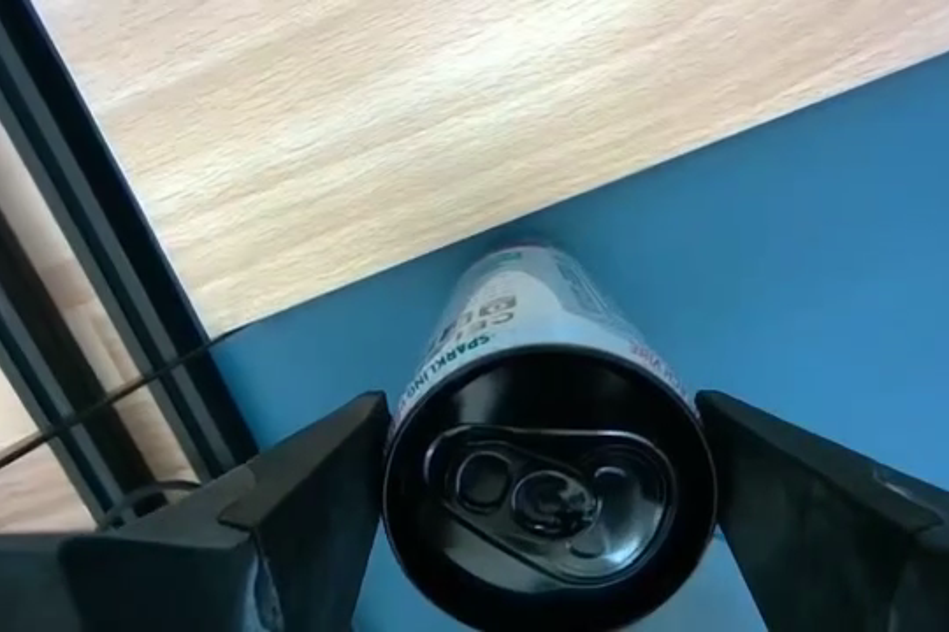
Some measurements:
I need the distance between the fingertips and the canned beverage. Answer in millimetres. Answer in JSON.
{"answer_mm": 21}

